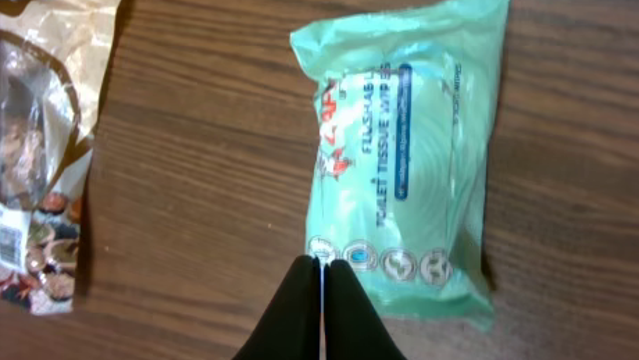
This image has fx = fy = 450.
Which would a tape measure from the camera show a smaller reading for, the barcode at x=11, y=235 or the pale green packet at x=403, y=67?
the pale green packet
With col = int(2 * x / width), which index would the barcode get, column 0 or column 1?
column 0
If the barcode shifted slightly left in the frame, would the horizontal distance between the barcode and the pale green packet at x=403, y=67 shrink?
no
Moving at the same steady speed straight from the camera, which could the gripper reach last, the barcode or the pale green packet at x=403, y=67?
the barcode
